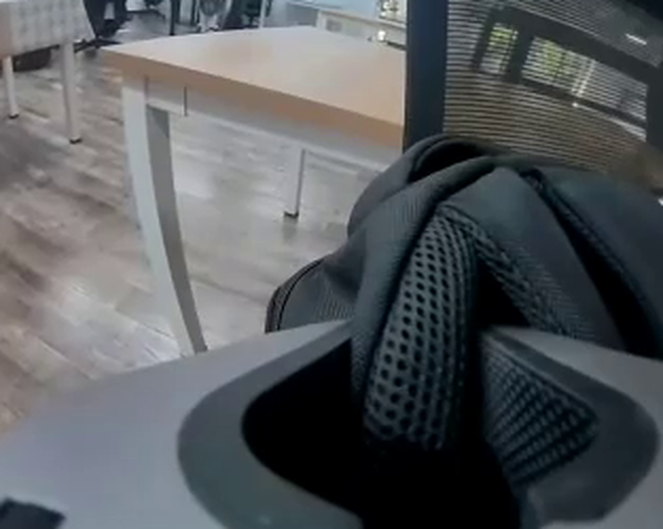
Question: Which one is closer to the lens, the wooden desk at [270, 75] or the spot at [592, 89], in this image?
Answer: The spot at [592, 89], I think.

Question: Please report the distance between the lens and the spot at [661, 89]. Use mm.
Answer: Around 174 millimeters.

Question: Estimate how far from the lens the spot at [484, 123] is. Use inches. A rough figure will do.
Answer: It's 10 inches away.

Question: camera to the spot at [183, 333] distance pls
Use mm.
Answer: Close to 813 millimeters.

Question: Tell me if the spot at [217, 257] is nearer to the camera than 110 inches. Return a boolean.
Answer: True

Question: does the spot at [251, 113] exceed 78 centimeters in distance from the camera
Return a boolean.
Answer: False

